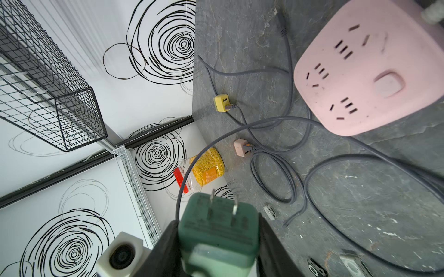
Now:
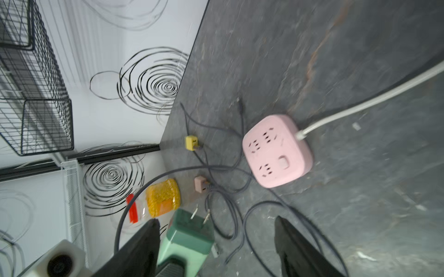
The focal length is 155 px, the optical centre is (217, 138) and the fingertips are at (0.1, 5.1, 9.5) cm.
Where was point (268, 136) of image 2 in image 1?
[347, 44]
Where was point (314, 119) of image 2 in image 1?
out of view
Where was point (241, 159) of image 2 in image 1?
[292, 105]
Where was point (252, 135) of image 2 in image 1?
[311, 57]
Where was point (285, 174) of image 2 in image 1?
[390, 106]
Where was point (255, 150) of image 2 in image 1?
[320, 81]
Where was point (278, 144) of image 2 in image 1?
[374, 51]
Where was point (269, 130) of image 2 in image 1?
[350, 33]
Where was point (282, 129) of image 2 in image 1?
[383, 17]
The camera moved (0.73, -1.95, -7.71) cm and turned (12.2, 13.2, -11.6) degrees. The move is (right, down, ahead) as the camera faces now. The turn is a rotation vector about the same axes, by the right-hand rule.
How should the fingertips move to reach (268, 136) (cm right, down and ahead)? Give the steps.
Same point in image 1: (347, 44)
Lens distortion: small
Without the rotation = (347, 44) rotated by (-12.2, -13.2, 11.6) degrees = (298, 112)
Parallax in x = 298 - 268 = 30 px
Pixels from centre = 298 - 217 = 81 px
Depth = (focal length · move right - pixels from centre · move ahead) / parallax = (155 · 0.73 - 81 · (-7.71)) / 30 = (113.15 - (-624.51)) / 30 = 737.66 / 30 = 24.6 cm
Right of the camera = (x - centre x) · depth / focal length = (268 - 217) · 24.6 / 155 = 8.1 cm
Down from the camera = (y - centre y) · depth / focal length = (136 - 138) · 24.6 / 155 = -0.3 cm
From the fingertips = (right, down, depth) - fingertips = (8.1, -0.3, 24.6) - (0.1, 5.1, 9.5) = (8.0, -5.4, 15.1) cm
Between the fingers? no
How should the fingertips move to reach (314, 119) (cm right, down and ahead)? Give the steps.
Same point in image 1: out of view, so can't triangulate
Depth ≈ 21.9 cm
Right of the camera ≈ 13.6 cm
Down from the camera ≈ -2.4 cm
From the fingertips = (right, down, depth) - fingertips = (13.6, -2.4, 21.9) - (0.1, 5.1, 9.5) = (13.5, -7.5, 12.4) cm
Between the fingers? no
